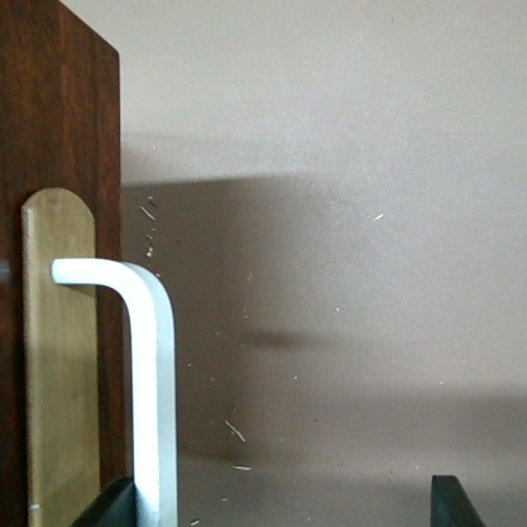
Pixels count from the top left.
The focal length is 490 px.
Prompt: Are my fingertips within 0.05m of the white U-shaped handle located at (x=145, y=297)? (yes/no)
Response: No.

